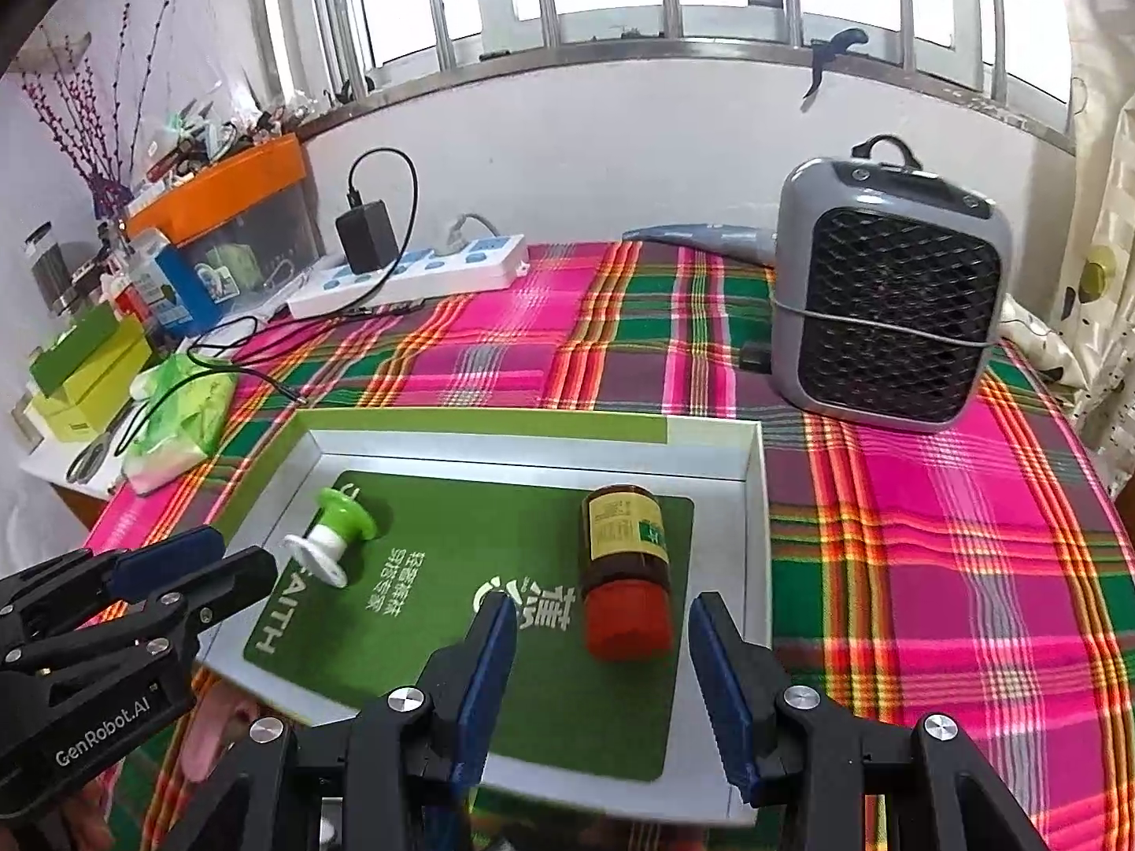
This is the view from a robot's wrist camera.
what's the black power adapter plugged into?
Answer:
the white power strip
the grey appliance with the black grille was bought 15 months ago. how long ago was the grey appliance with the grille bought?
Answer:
15 months ago
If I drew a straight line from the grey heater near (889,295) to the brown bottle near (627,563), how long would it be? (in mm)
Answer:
158 mm
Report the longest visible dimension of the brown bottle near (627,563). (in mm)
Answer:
61 mm
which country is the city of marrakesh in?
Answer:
morocco
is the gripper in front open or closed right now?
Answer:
it's open, with a wide gap between its two fingers.
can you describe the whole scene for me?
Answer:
a table with a bright plaid cloth sits below a barred window, with a shallow open box holding a few things near the front. there's a grey boxy appliance on the right and a pile of clutter on the left. black gripper fingers reach in from the bottom and the left side.
